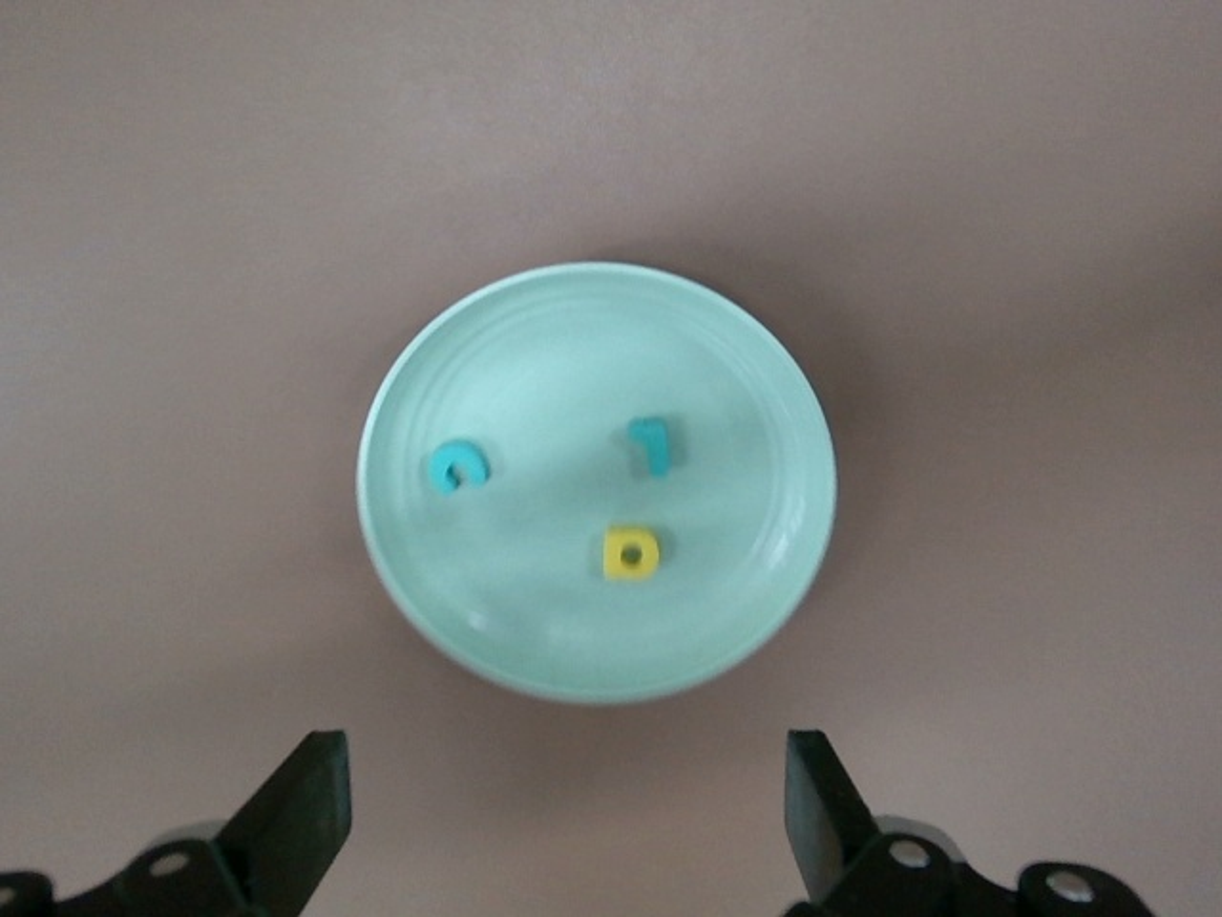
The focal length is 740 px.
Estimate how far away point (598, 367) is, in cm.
30.6
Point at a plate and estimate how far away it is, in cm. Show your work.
Position in the image: (524, 386)
Endpoints: (358, 483), (835, 483)
Apparent size = 835 - 358 = 477 px
True size ≈ 19.4 cm
Depth = focal length × true size / apparent size = 740 × 19.4 / 477 = 30.1 cm
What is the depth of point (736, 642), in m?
0.33
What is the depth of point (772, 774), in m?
0.39
